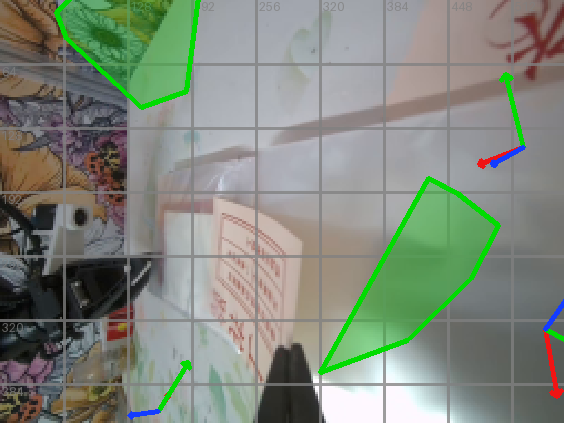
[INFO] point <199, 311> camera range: 23.9 cm
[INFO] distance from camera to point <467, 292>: 8.7 cm
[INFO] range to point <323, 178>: 13.9 cm
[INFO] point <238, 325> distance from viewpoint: 15.2 cm
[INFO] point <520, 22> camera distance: 8.1 cm
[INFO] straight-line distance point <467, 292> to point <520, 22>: 8.9 cm
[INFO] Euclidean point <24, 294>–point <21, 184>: 38.4 cm
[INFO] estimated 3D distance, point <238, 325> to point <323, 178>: 10.2 cm
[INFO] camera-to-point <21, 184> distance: 52.4 cm
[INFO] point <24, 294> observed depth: 28.1 cm
